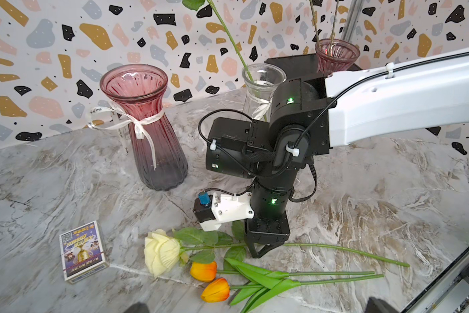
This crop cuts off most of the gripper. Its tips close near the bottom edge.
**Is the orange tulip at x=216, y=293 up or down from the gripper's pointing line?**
down

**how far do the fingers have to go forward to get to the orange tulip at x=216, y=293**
about 18.1 centimeters

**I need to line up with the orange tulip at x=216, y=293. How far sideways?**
left: 6.5 centimeters

